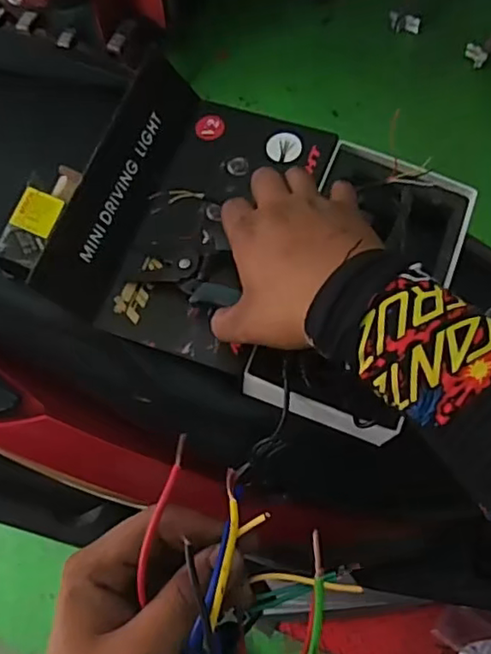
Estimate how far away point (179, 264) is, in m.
0.43
